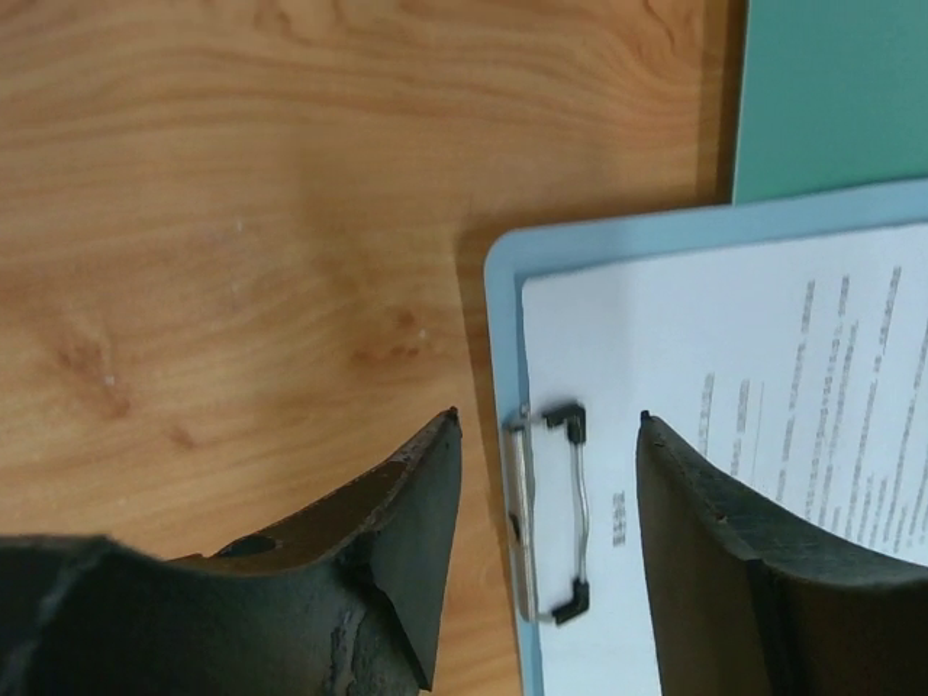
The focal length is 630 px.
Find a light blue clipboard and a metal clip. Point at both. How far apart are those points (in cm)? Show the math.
Light blue clipboard: pixel (532, 253), depth ≈ 20.9 cm
Metal clip: pixel (567, 416), depth ≈ 22.8 cm
Difference in the image plane ≈ 5.8 cm
Depth difference = 22.8 - 20.9 = 1.9 cm
Straight-line distance = √(difference in the image plane² + depth difference²) = √(5.8² + 1.9²) = 6.1 cm
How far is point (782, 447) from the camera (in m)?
0.276
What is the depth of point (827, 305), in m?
0.260
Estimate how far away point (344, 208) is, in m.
0.190
